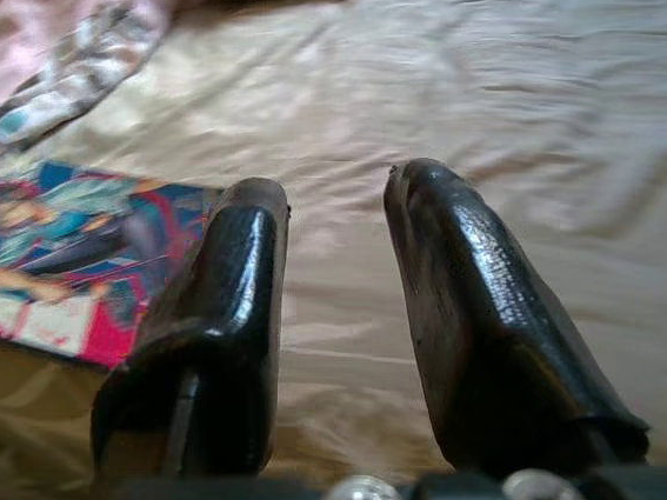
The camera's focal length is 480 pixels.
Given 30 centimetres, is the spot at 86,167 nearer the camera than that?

No

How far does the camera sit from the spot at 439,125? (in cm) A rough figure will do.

~44 centimetres

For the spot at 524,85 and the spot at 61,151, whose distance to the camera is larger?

The spot at 524,85

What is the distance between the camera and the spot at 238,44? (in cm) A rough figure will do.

~55 centimetres

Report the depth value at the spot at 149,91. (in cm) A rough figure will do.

~48 centimetres

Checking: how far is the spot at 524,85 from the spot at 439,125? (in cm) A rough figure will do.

~12 centimetres

